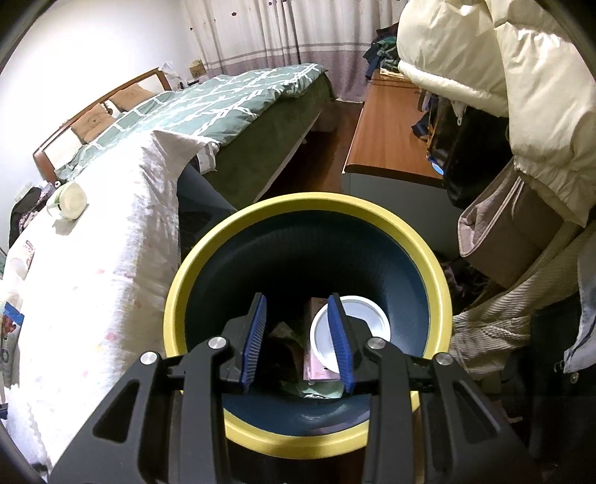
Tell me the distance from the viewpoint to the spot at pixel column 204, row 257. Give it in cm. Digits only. 21.0
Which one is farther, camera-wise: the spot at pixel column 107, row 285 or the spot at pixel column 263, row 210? spot at pixel column 263, row 210
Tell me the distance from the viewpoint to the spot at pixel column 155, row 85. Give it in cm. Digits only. 196.9
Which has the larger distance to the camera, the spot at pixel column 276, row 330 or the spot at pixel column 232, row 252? spot at pixel column 276, row 330
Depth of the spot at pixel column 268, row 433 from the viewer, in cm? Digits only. 10.9
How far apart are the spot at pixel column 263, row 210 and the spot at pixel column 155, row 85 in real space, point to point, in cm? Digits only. 316.3
